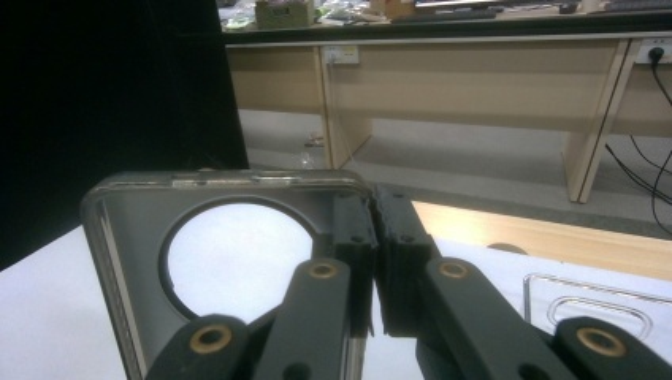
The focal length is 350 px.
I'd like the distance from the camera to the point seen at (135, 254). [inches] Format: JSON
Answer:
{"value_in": 5}
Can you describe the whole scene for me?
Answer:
A dark gripper with brass-coloured pivots reaches in from the bottom of the view, beside an upright rectangular case with a big circle in it. Below is a white surface with a wooden strip along its far edge, and a bent metal wire piece lies on the right. Behind it are a long pale desk with clutter on top, wall sockets and dangling black cables, with a large black area on the left.
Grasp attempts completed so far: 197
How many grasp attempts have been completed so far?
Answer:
So far, 197 grasp attempts have been completed.
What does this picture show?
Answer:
A dark robotic gripper is closed at the edge of an upright, clear-edged case with a large round opening, above a white surface.
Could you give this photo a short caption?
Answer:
Gripper holding a clear-edged case
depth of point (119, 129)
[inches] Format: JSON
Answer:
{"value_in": 45}
